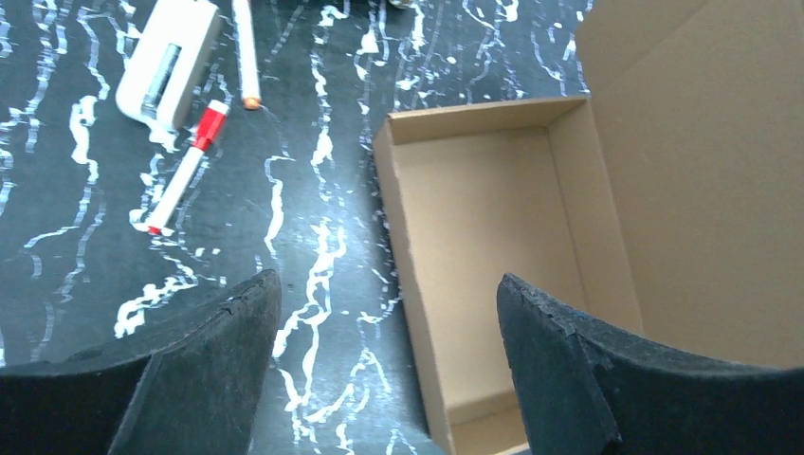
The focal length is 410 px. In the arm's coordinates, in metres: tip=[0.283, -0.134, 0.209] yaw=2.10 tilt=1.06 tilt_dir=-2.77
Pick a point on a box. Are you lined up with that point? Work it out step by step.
Box: pixel (621, 194)
Spot straight below the gripper: (326, 290)
Error right in the picture ≈ 0.221 m
Error up in the picture ≈ 0.076 m
Picture right, in the arm's axes = (cos(yaw), sin(yaw)) = (cos(2.10), sin(2.10)) = (-0.505, 0.863)
Picture up, in the arm's axes = (-sin(yaw), cos(yaw)) = (-0.863, -0.505)
Move = error right * picture right + error up * picture up = 0.221 * (-0.505, 0.863) + 0.076 * (-0.863, -0.505) = (-0.177, 0.152) m
Goal = tip + move = (0.283, -0.134) + (-0.177, 0.152) = (0.106, 0.018) m
Length of the move = sqrt((-0.177)^2 + 0.152^2) = 0.233 m
Lined up (within 0.02 m)? 0.233 >= 0.02, so no
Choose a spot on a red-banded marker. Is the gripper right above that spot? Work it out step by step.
Red-banded marker: pixel (213, 118)
Spot straight below the gripper: (326, 290)
Error right in the picture ≈ -0.092 m
Error up in the picture ≈ 0.129 m
Picture right, in the arm's axes = (cos(yaw), sin(yaw)) = (cos(2.10), sin(2.10)) = (-0.505, 0.863)
Picture up, in the arm's axes = (-sin(yaw), cos(yaw)) = (-0.863, -0.505)
Move = error right * picture right + error up * picture up = -0.092 * (-0.505, 0.863) + 0.129 * (-0.863, -0.505) = (-0.065, -0.145) m
Goal = tip + move = (0.283, -0.134) + (-0.065, -0.145) = (0.218, -0.279) m
Length of the move = sqrt((-0.065)^2 + (-0.145)^2) = 0.159 m
Lined up (within 0.02 m)? 0.159 >= 0.02, so no
